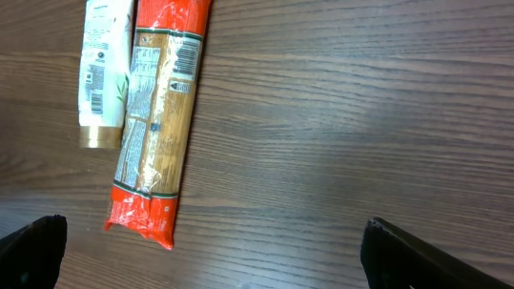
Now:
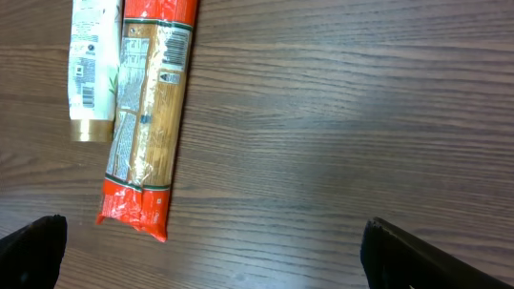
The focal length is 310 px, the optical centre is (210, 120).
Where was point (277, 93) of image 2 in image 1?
[286, 104]
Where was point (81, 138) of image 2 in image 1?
[90, 145]
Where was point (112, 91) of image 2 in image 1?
[120, 98]
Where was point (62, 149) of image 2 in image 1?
[71, 154]
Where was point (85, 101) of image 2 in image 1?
[94, 108]
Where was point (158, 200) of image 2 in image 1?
[166, 208]
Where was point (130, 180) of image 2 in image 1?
[138, 187]
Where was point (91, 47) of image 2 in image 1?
[100, 54]
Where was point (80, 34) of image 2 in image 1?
[91, 42]
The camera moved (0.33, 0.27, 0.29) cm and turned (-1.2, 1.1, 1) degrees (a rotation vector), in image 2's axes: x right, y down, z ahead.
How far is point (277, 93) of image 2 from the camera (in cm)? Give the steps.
In image 1: (286, 104)
Lens distortion: small
Without the rotation = (286, 104) rotated by (1.2, -1.1, -1) degrees = (279, 96)
Disparity in y = 96 - 93 = 3 px, too small to triangulate
Depth by eye ≈ 32.1 cm
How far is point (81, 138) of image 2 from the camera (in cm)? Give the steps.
In image 1: (90, 145)
Lens distortion: small
Without the rotation = (90, 145) rotated by (1.2, -1.1, -1) degrees = (84, 141)
Disparity in x = 84 - 81 = 3 px, too small to triangulate
Depth by eye ≈ 35.7 cm
